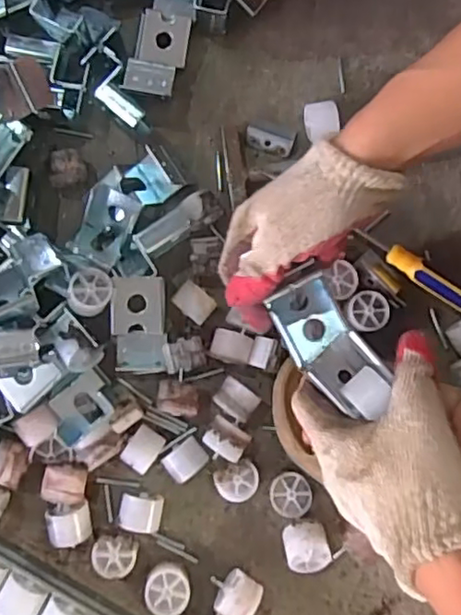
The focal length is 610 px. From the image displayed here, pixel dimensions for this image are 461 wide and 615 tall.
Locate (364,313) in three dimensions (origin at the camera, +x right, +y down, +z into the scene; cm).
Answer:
(11.6, 0.3, 53.8)

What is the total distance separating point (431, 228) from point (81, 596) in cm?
43.4

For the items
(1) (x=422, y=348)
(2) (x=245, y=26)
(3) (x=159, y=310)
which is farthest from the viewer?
(2) (x=245, y=26)

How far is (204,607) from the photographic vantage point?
1.760ft

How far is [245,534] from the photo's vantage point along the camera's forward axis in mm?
542

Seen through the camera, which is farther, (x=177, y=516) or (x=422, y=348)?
(x=177, y=516)

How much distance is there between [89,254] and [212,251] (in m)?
0.106

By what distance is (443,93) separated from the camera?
13.56 inches

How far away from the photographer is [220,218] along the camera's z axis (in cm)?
56.8

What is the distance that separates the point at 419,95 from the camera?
346 millimetres

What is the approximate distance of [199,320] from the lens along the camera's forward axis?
536 millimetres

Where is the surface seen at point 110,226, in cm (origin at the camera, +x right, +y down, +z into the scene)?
(-10.8, -7.4, 54.2)

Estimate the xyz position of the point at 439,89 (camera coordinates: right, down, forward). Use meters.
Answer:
(0.120, -0.126, 0.344)

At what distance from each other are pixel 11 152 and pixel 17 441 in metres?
0.248

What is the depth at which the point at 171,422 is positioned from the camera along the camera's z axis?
54.5cm

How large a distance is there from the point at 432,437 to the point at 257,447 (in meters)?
0.216

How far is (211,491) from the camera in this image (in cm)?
54.5

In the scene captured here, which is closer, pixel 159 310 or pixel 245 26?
pixel 159 310

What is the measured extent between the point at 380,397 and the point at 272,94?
0.321 meters

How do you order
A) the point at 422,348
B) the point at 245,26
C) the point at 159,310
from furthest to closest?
the point at 245,26, the point at 159,310, the point at 422,348

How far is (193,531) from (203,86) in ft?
1.328

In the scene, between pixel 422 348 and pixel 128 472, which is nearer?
pixel 422 348

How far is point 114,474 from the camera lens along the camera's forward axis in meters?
0.540
